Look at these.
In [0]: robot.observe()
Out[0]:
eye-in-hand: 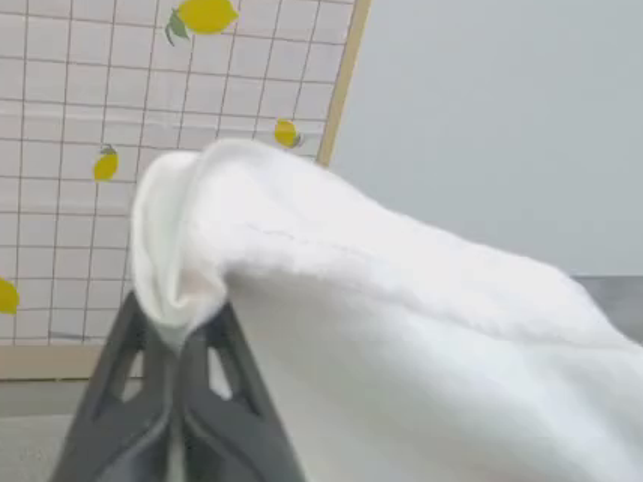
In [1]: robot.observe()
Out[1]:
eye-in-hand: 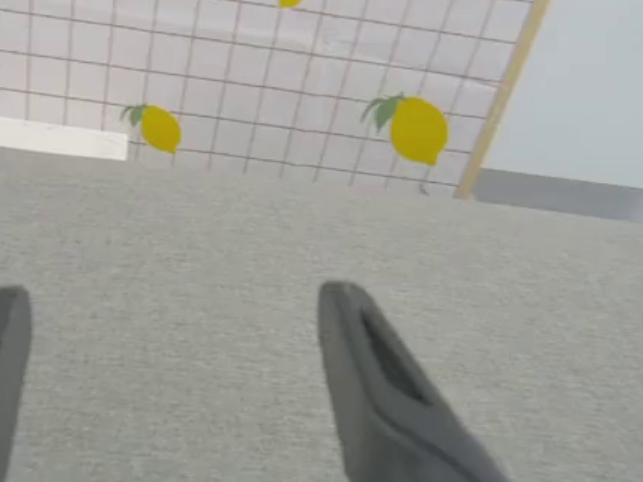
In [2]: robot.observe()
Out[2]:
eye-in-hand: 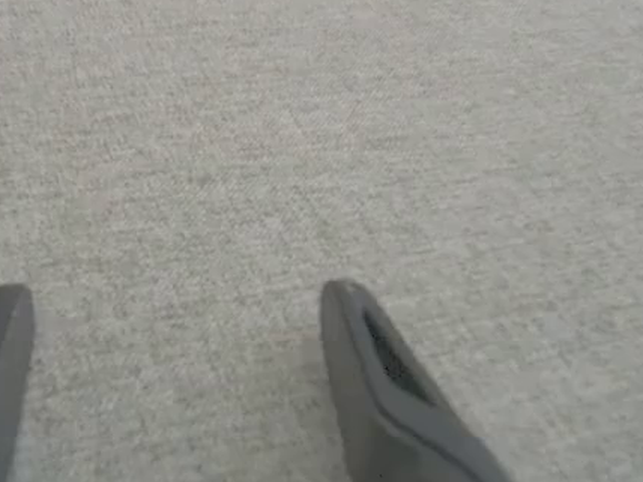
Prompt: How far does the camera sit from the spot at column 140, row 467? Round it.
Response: 0.1m

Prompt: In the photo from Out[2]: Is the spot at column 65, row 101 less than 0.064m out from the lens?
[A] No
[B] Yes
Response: A

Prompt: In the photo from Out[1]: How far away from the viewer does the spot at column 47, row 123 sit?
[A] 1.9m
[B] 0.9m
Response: B

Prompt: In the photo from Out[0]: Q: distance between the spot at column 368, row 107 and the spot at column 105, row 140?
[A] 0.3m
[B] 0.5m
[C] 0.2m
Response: B

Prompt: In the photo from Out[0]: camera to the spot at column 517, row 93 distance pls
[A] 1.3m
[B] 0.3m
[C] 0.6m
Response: A

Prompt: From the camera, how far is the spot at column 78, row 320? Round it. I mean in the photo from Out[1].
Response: 0.3m

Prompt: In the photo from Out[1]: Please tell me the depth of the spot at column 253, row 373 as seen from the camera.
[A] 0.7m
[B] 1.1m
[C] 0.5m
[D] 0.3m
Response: D

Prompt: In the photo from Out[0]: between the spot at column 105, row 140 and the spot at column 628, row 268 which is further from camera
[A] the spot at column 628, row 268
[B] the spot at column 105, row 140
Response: A

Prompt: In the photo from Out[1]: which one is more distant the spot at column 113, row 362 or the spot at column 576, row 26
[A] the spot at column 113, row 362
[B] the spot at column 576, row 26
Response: B

